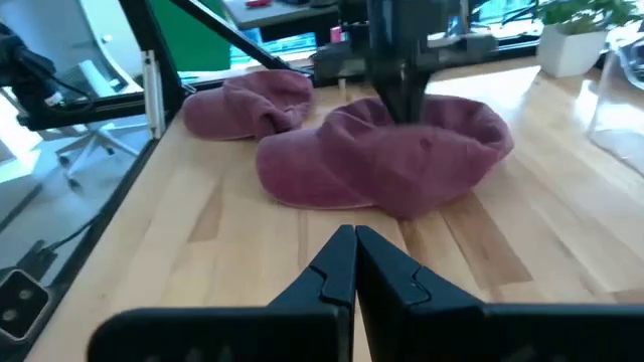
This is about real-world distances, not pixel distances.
The point at (x=100, y=70) from the point at (x=624, y=156), distance? Roughly is fine. 2483 millimeters.
Looking at this photo, what's the depth of the point at (x=624, y=156)? Roughly is fine. 355 millimeters.
Can you tell how far the point at (x=265, y=91) is from the camera? Roughly is fine. 536 millimeters.
Give me the depth of the point at (x=100, y=70). Roughly is fine. 2005 millimeters.
How far away from the viewer does the point at (x=95, y=327) sit? Roughly is fine. 267 millimeters.
Relative to the camera, is the point at (x=126, y=59) farther off than the point at (x=413, y=266)? Yes.
Less than 200 millimeters from the camera: is that where the point at (x=282, y=194) is? No.
